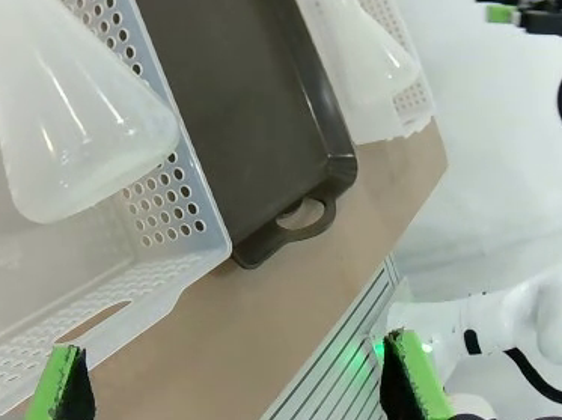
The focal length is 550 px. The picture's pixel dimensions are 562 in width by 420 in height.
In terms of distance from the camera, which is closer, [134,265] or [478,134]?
[134,265]

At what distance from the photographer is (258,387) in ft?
1.517

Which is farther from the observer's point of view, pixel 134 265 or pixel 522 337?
pixel 522 337

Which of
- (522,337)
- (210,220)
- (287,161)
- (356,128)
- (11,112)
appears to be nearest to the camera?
(11,112)

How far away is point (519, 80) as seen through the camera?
1477 millimetres

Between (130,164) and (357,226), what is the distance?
1.468ft

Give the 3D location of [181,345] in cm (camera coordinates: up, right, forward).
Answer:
(-10.2, -7.3, 39.6)

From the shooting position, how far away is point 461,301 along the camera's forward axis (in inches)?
38.03

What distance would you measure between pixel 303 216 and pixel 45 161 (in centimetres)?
34.2

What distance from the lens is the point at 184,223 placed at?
34.8cm

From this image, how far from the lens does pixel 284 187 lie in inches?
21.90

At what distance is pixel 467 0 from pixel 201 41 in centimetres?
122.7

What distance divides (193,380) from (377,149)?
503 mm

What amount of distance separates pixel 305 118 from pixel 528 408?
63.71 inches

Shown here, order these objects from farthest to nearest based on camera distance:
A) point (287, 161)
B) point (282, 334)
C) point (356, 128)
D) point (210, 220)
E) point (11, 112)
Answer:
point (356, 128) → point (287, 161) → point (282, 334) → point (210, 220) → point (11, 112)

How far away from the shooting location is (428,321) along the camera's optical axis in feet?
3.179

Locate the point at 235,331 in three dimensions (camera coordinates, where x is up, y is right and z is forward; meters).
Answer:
(-0.103, -0.037, 0.453)

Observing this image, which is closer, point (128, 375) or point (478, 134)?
point (128, 375)

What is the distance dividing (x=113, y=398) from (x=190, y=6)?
0.355m

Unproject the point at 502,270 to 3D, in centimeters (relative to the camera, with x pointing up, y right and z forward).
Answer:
(-20.1, 74.3, 171.9)

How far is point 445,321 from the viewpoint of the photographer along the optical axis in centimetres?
95.2

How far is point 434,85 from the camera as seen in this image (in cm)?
159.6

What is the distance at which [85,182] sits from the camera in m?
0.269
